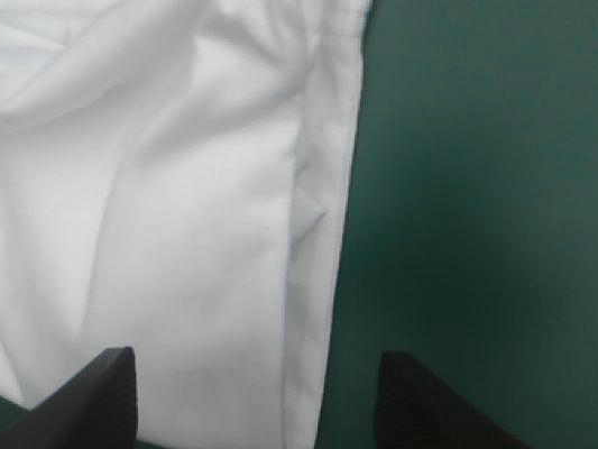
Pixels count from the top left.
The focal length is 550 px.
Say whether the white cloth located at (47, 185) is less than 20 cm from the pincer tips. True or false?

true

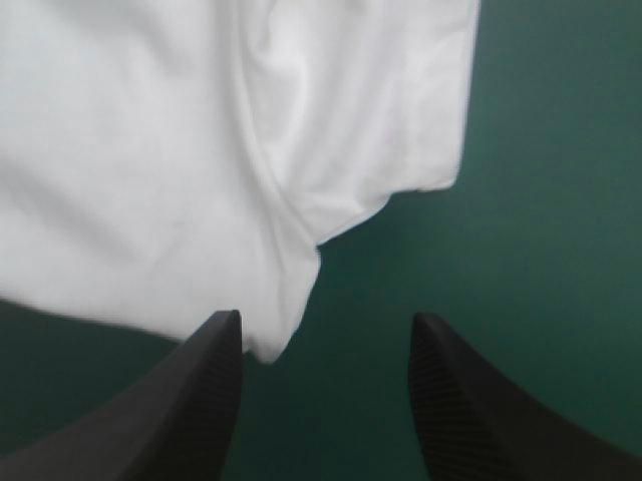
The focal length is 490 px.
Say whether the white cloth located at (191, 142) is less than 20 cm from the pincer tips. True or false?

true

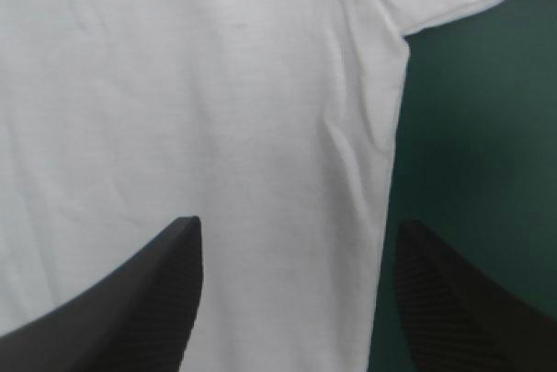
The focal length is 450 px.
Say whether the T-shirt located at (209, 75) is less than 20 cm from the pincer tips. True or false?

true

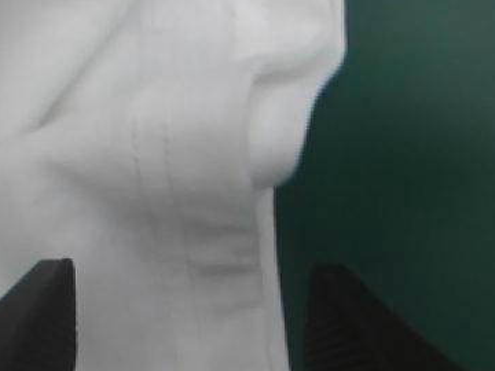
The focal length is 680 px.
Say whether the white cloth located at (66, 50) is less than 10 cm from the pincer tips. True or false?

true

